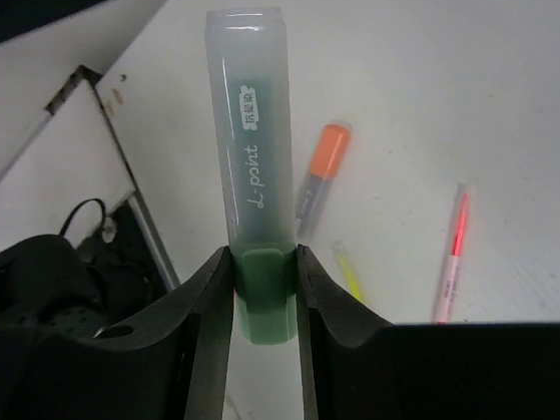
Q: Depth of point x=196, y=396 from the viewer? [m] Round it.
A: 0.08 metres
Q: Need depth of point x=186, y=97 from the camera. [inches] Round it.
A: 17 inches
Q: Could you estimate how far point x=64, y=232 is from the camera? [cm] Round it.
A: 49 centimetres
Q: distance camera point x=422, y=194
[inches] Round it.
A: 12 inches
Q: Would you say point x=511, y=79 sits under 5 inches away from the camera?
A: no
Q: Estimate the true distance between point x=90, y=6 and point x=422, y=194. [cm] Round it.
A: 25 centimetres
